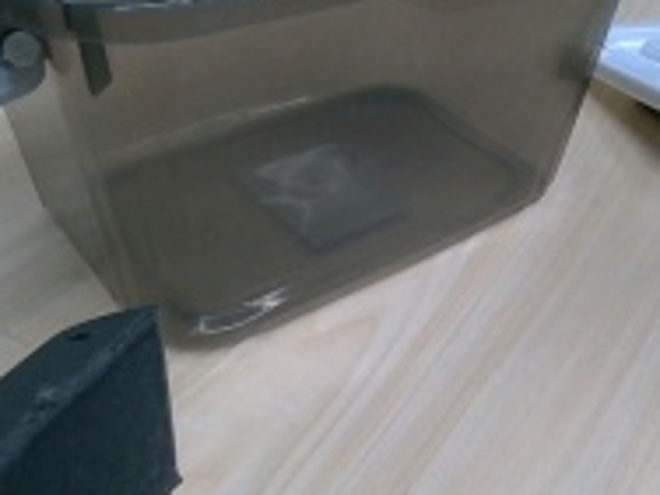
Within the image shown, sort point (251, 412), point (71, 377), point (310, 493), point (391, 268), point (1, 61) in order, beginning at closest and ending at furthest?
point (71, 377)
point (1, 61)
point (310, 493)
point (251, 412)
point (391, 268)

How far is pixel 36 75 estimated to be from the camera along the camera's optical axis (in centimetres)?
19.9

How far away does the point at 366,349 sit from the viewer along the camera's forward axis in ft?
0.88

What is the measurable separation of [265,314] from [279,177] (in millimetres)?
57

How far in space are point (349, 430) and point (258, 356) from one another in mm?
44

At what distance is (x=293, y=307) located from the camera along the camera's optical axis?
0.908ft

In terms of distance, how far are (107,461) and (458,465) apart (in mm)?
173

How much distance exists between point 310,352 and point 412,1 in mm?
120

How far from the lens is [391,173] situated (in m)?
0.26

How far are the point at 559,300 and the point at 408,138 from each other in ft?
0.29

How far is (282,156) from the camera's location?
0.760ft

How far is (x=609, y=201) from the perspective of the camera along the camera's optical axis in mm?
338

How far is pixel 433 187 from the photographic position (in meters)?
0.28

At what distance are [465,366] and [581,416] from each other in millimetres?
43

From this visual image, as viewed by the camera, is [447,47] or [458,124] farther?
[458,124]

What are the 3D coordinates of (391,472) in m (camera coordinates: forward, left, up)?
(0.229, -0.019, -0.069)

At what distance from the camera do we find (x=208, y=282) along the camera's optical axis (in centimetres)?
25.0

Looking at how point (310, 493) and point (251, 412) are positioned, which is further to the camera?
point (251, 412)

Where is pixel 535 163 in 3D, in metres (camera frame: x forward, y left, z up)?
(0.312, -0.086, 0.035)

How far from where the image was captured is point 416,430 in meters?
0.24

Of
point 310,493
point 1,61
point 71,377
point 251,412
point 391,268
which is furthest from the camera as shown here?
point 391,268

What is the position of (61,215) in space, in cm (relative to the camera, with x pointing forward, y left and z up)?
(30.0, 9.8, 1.1)

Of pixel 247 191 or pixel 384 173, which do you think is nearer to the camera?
pixel 247 191
